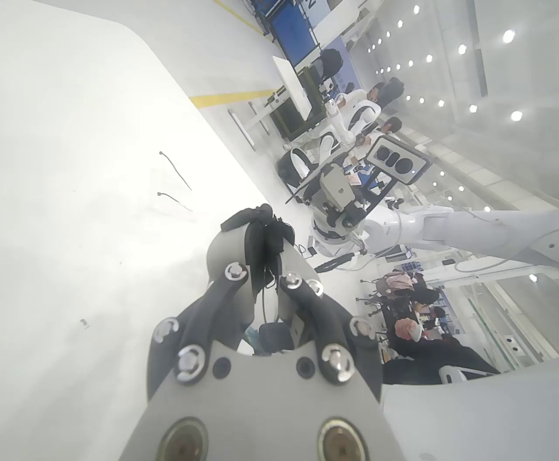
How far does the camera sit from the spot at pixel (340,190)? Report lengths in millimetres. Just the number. 189
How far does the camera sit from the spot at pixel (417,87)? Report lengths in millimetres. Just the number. 5086
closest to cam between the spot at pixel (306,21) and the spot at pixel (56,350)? spot at pixel (56,350)
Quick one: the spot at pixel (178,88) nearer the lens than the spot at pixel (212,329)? no
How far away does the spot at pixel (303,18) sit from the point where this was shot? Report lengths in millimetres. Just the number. 4215
